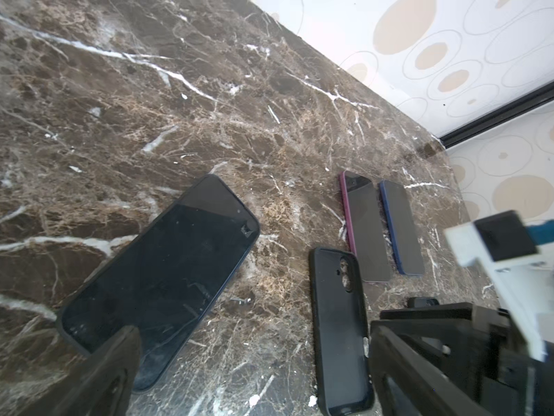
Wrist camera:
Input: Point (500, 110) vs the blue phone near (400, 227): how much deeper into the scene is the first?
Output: 0.283 m
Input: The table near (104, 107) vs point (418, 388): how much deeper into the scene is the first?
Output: 0.105 m
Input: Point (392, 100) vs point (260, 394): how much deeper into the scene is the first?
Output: 0.440 m
